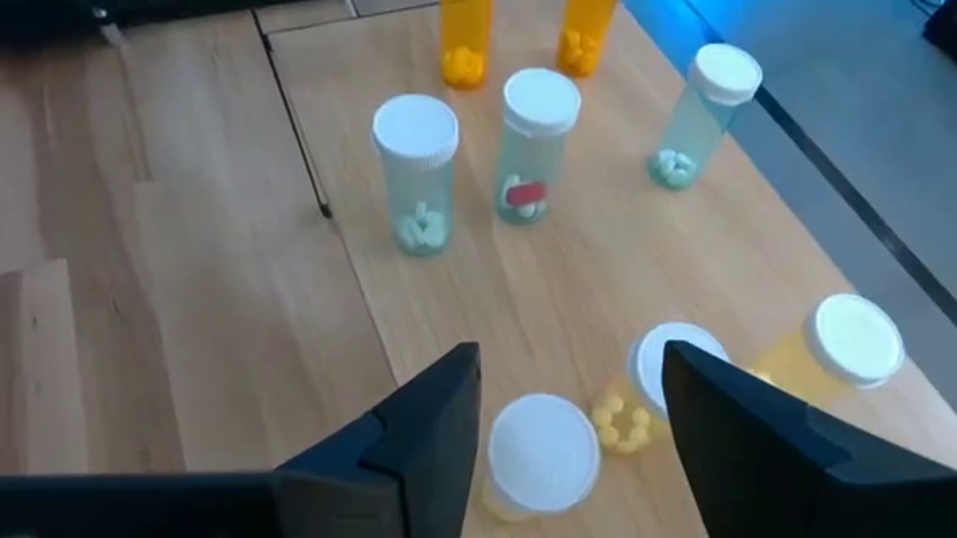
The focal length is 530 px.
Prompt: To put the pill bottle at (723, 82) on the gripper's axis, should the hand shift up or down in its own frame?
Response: up

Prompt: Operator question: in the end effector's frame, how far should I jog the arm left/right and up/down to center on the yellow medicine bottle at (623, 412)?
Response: right: 2.2 centimetres and down: 5.6 centimetres

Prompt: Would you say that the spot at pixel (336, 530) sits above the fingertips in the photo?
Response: no

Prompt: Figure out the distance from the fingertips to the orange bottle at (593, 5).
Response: 19.8 centimetres

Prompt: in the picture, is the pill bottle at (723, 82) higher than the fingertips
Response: yes

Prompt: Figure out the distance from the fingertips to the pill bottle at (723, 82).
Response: 14.0 centimetres

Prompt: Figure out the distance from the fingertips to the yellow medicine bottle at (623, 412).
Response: 8.7 centimetres

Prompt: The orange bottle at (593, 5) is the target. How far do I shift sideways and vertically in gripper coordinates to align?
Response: right: 1.9 centimetres and up: 8.6 centimetres

